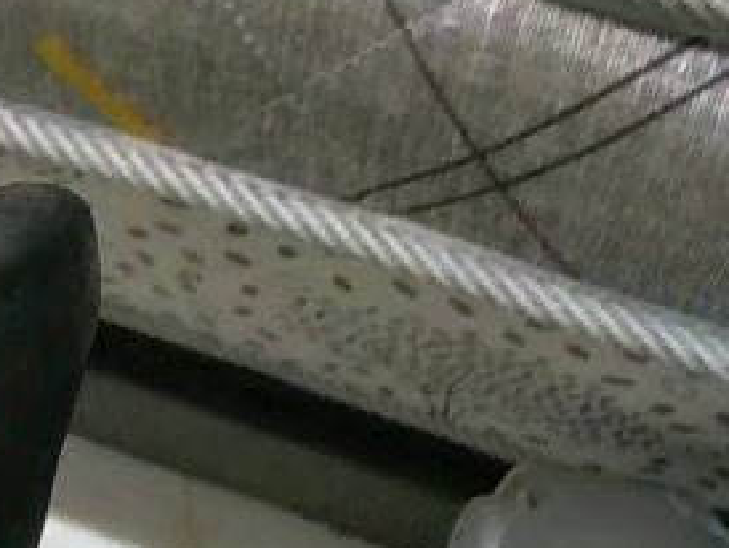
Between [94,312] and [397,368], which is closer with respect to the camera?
[94,312]

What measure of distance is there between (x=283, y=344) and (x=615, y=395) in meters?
0.10

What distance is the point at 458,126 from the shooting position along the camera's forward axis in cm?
21.2

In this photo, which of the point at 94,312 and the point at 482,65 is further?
the point at 482,65

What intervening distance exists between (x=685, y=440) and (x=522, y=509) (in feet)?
0.14

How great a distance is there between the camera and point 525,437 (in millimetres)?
320

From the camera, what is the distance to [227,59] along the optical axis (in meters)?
0.22

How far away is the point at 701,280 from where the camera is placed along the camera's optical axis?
0.22 m

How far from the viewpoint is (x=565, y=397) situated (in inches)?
10.84

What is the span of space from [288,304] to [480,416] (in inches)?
2.66

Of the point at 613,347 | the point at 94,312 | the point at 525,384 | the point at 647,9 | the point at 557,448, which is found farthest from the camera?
the point at 557,448

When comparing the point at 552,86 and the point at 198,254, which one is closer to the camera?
the point at 552,86

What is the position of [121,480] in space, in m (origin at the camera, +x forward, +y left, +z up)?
(0.575, 0.126, -0.105)

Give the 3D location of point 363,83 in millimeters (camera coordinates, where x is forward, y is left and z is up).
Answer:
(215, 0, 38)

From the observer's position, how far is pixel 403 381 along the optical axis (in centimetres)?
31.4

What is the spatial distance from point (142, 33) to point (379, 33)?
2.12 inches

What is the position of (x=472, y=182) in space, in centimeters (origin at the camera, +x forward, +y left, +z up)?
(22.0, -2.2, 1.9)

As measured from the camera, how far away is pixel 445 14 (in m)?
0.20

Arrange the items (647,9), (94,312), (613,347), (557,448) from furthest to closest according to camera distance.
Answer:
(557,448), (613,347), (647,9), (94,312)

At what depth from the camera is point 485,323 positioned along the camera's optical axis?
0.823ft

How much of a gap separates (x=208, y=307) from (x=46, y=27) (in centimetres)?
10.3

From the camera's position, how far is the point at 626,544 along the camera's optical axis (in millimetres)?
249

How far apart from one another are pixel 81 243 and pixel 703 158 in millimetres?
136
